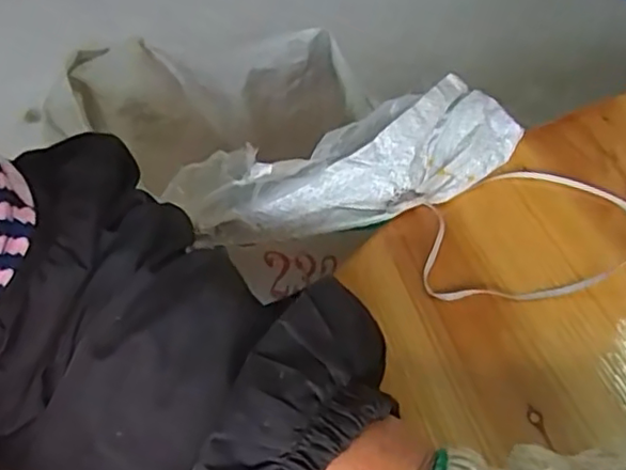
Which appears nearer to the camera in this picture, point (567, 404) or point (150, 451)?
point (150, 451)

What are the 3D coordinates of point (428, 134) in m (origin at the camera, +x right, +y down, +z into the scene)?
(0.075, -0.065, 0.416)

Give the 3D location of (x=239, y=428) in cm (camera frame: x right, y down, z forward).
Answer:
(-2.6, 7.0, 23.6)

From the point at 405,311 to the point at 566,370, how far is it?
0.092m

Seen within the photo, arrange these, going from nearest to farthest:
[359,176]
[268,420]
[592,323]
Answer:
[268,420] → [592,323] → [359,176]

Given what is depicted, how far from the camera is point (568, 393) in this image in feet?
1.072

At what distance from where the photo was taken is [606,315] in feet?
1.164

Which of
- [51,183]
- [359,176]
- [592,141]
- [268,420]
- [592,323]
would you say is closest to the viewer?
[268,420]

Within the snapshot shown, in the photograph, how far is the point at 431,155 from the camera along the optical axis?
419 millimetres

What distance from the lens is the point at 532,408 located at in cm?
32.3

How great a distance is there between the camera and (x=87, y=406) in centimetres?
28.2

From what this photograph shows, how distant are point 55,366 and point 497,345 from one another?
22.2 centimetres

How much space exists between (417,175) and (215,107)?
32.6 cm

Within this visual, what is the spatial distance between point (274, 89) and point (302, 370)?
46.9cm

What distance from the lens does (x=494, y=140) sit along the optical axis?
17.47 inches

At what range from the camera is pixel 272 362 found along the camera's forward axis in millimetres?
259

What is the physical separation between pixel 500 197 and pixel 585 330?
0.369ft

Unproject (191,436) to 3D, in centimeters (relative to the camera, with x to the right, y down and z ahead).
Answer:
(-5.0, 8.3, 27.1)

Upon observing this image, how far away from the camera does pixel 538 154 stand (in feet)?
1.478

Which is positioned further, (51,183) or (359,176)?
(359,176)

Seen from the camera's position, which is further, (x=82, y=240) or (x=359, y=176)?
(x=359, y=176)

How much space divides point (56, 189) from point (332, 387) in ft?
0.507

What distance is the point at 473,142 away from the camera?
0.432 metres
